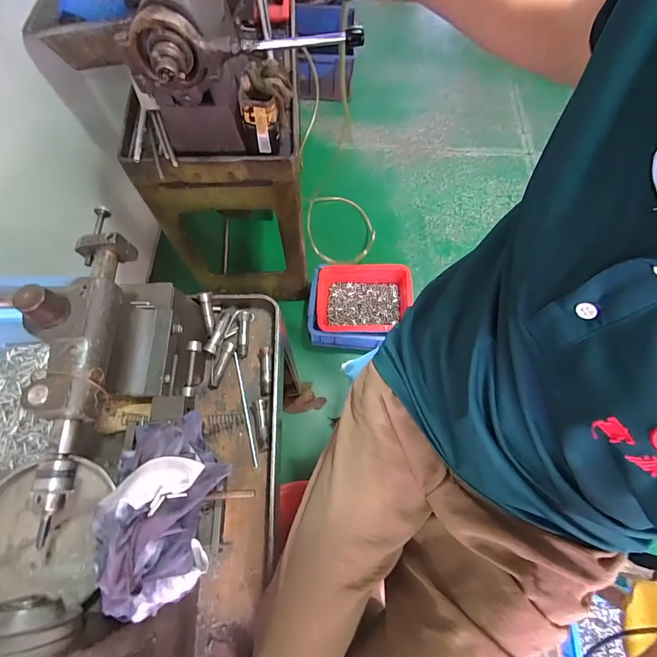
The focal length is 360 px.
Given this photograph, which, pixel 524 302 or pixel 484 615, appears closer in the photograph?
pixel 524 302

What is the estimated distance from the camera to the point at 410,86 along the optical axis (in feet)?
5.888

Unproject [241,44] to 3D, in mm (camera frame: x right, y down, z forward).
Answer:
(-136, -445, 567)

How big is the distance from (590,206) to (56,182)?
1253mm

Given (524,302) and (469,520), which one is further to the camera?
(469,520)

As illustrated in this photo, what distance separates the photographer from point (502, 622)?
354mm

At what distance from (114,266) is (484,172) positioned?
1.729 metres

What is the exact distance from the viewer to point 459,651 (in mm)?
349

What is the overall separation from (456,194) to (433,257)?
1.282ft

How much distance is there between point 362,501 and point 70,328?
0.362m

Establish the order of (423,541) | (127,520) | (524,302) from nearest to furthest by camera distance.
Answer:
(524,302) < (127,520) < (423,541)

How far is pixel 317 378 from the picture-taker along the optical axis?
1.311 metres

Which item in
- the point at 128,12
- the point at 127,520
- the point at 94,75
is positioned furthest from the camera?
the point at 94,75

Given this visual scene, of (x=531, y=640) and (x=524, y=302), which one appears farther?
(x=531, y=640)

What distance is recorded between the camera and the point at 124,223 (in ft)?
4.024

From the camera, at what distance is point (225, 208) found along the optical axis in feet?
2.963

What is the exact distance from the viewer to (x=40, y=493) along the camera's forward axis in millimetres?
325

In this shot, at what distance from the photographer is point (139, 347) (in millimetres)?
464

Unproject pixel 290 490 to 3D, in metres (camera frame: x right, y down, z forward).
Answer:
(-0.087, 0.369, 0.825)

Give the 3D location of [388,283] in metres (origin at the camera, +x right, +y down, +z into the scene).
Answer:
(0.221, -0.164, 1.323)

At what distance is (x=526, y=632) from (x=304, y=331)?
3.650ft

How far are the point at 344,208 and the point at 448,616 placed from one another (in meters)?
1.419

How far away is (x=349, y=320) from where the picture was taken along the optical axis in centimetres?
126.4
